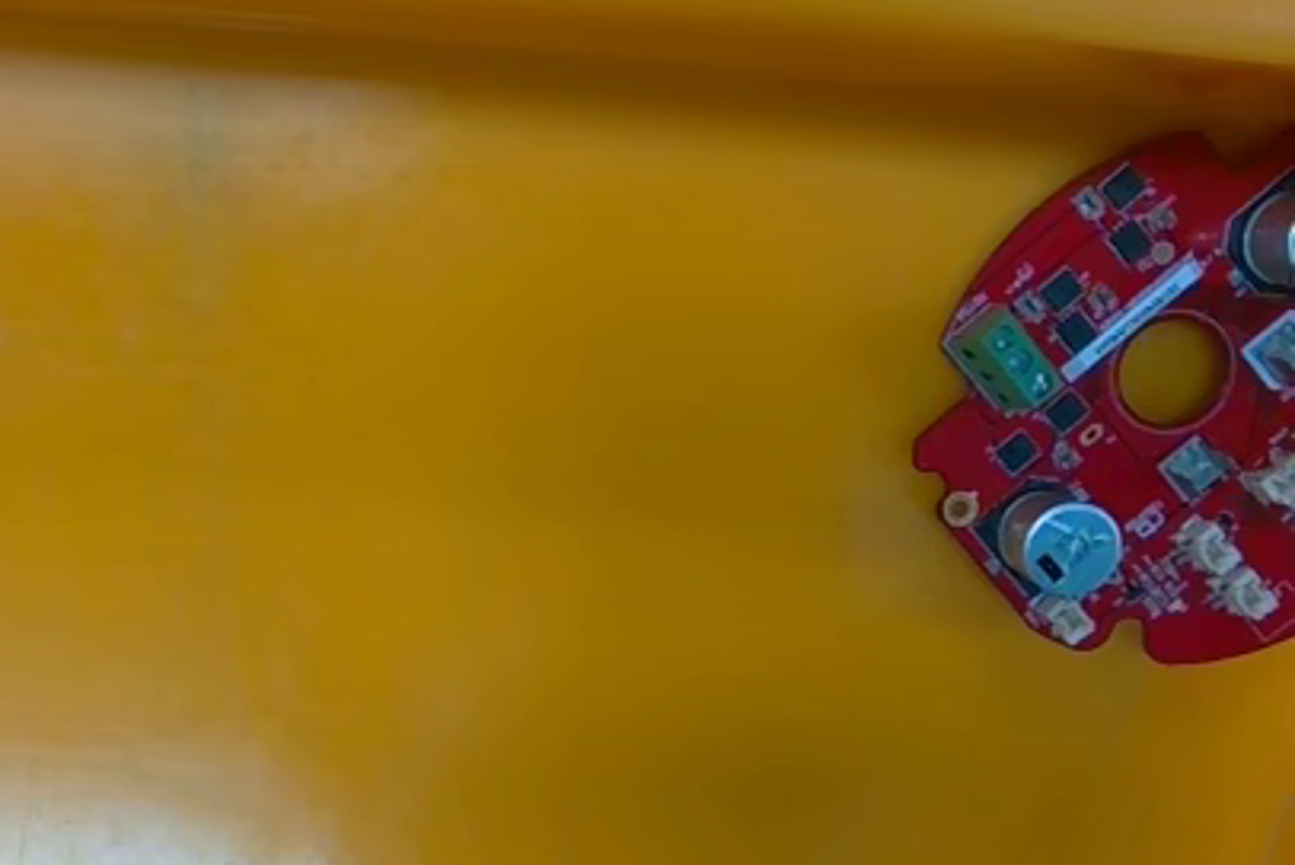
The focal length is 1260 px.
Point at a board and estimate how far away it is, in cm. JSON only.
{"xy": [1124, 416], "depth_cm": 21.8}
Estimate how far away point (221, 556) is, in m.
0.230
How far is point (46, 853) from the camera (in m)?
0.252
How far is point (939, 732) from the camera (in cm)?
24.8
